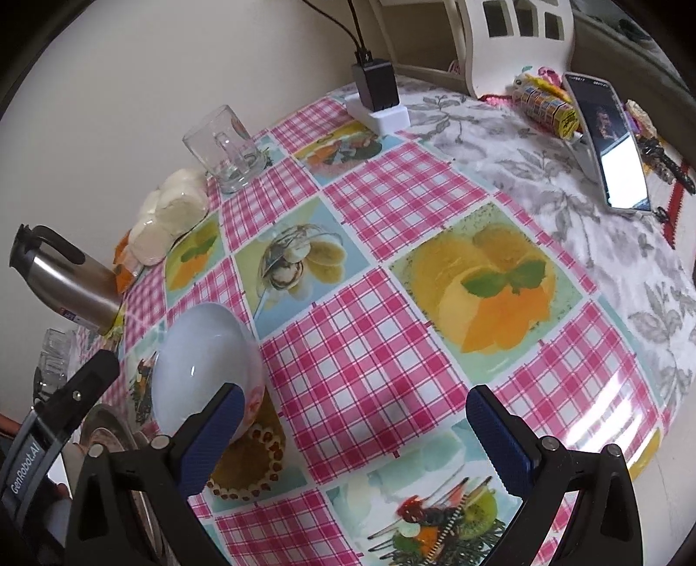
**Question:** Ranking pixel x=195, y=150 and pixel x=512, y=146 by distance from the camera, which comes out farther? Tell me briefly.
**Answer:** My answer is pixel x=195, y=150.

**Question:** How far is pixel x=195, y=150 located from pixel x=155, y=391? Tell me briefly.
**Answer:** ~0.301 meters

**Question:** please estimate depth for pixel x=380, y=160
Tell me briefly.
**Answer:** I'd say 0.260 meters.

**Question:** Looking at this photo, what's the depth of pixel x=296, y=374? Tell me briefly.
**Answer:** About 0.194 meters.

**Question:** Pixel x=462, y=171 — depth? Tell me briefly.
**Answer:** 0.222 meters.

**Question:** Distance of pixel x=155, y=391 from the lens? Tell me briefly.
**Answer:** Approximately 0.167 meters.

**Question:** depth of pixel x=503, y=414
Tell me briefly.
**Answer:** Pixel x=503, y=414 sits about 0.080 meters away.

